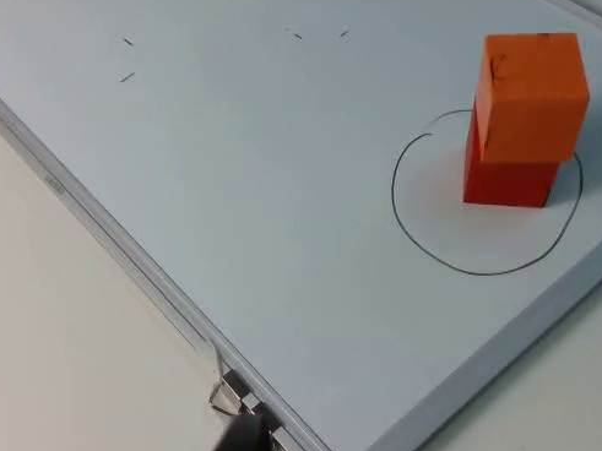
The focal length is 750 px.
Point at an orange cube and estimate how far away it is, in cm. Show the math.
Location: (531, 94)
Opposite edges: (532, 34), (532, 161)
Size in pixels = 161 - 34 = 127 px
Actual size: about 6.9 cm
Depth = focal length * actual size / size in pixels = 750 * 6.9 / 127 = 40.7 cm
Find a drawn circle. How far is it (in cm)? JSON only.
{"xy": [477, 239], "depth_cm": 46.2}
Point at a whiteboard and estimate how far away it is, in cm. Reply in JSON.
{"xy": [226, 101], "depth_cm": 55.3}
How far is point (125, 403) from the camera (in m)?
0.42
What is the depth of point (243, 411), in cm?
41.2
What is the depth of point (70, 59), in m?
0.60
